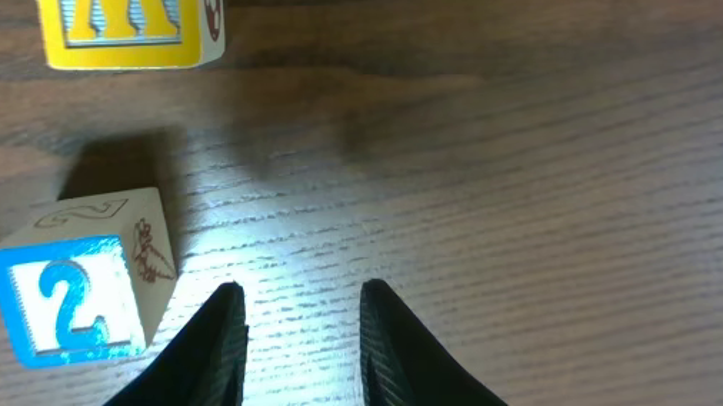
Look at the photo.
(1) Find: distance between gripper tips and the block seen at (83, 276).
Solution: 1.8 inches.
